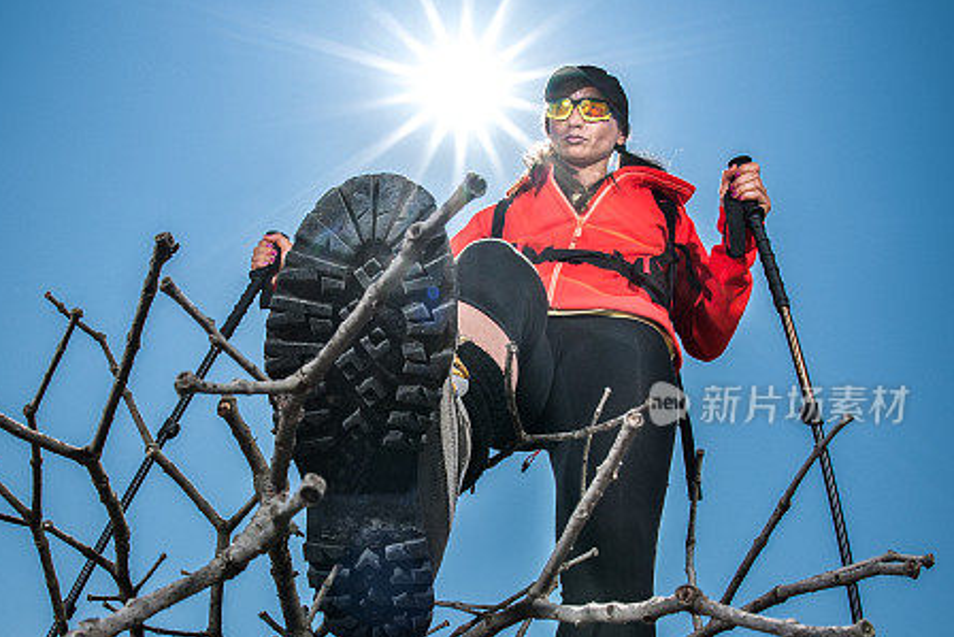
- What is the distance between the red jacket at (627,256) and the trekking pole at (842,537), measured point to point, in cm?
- ~58.1cm
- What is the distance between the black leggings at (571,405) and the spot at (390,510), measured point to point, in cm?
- ~59.0cm
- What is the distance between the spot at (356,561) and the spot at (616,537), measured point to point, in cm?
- ~56.4cm
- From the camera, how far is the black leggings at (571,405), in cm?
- ~211.7cm
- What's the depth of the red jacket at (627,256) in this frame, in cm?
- ~222.7cm
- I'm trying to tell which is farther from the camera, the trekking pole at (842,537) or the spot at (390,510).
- The trekking pole at (842,537)
